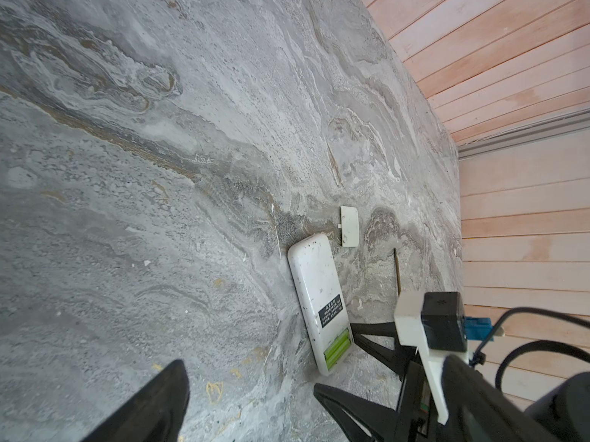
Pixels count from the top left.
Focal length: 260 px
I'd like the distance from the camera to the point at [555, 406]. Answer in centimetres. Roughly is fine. 14 cm
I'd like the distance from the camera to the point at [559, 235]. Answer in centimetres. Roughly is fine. 60 cm
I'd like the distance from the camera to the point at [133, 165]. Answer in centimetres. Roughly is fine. 17 cm
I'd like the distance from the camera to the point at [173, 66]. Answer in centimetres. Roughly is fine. 20 cm
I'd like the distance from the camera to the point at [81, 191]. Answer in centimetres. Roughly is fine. 16 cm
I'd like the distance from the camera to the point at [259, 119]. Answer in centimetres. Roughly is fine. 25 cm
